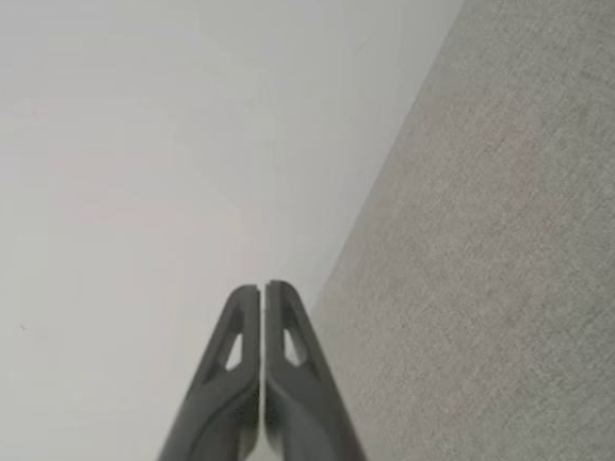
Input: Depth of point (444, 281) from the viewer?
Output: Somewhere near 29.3 cm.
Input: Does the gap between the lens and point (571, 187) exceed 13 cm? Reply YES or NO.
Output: YES.
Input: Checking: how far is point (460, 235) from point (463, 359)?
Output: Around 6.5 cm, point to point.
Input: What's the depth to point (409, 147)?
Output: Looks like 38.4 cm.
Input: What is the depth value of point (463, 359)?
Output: Roughly 26.3 cm from the viewpoint.
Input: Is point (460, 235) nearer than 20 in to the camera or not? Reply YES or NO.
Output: YES.
